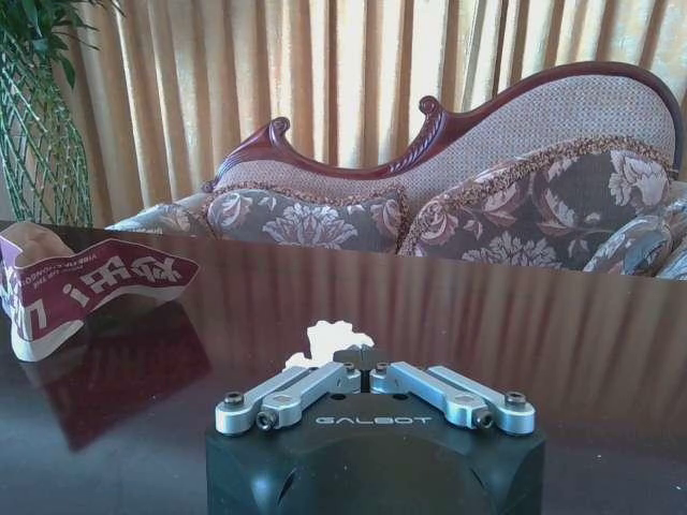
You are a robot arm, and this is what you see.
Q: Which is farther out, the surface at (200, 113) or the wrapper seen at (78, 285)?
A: The surface at (200, 113), it's more distant.
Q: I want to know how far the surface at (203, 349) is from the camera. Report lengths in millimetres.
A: Somewhere near 271 millimetres.
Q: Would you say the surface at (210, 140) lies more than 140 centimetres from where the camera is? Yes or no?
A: Yes
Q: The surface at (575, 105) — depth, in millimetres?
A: I'd say 1323 millimetres.
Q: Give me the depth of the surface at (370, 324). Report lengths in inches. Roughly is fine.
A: Around 12 inches.
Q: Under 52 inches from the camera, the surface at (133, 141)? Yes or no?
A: No
